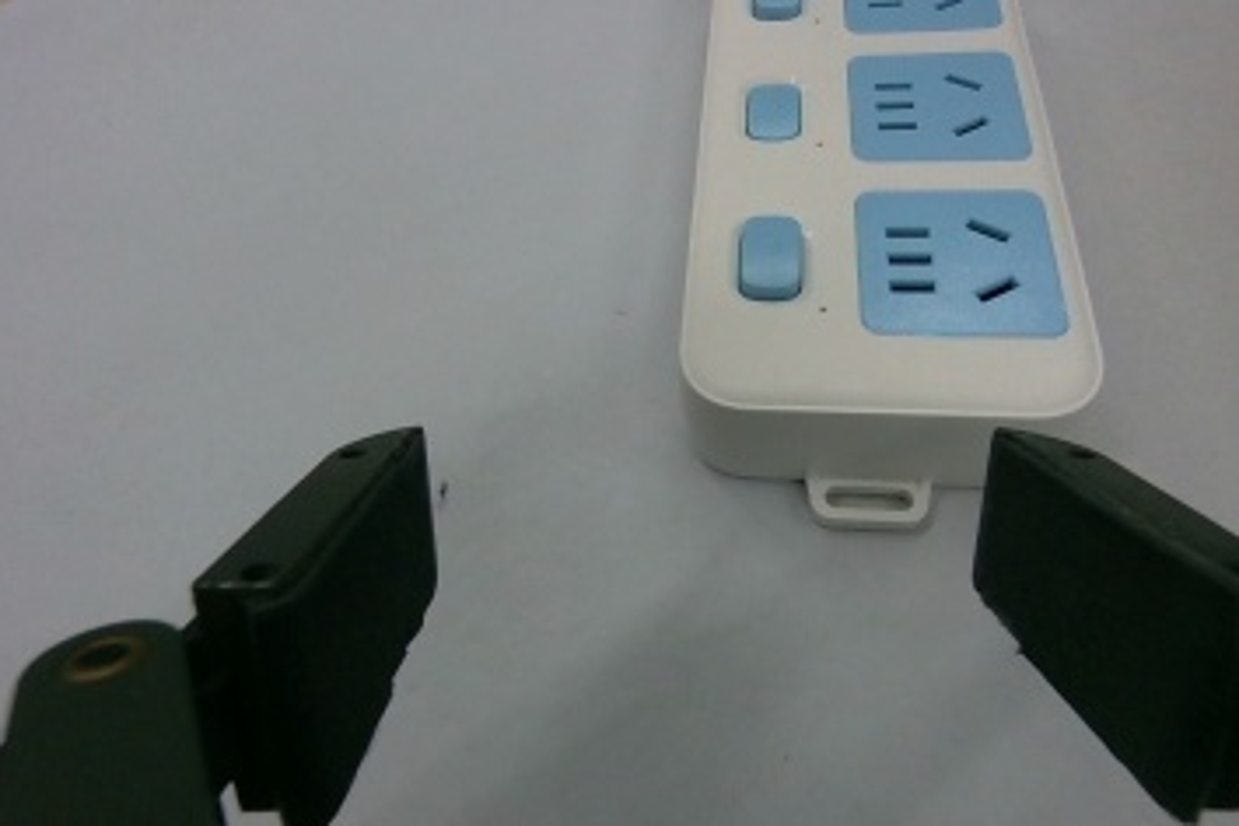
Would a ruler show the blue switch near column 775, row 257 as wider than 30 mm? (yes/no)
No
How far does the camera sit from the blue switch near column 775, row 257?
Approx. 0.143 m
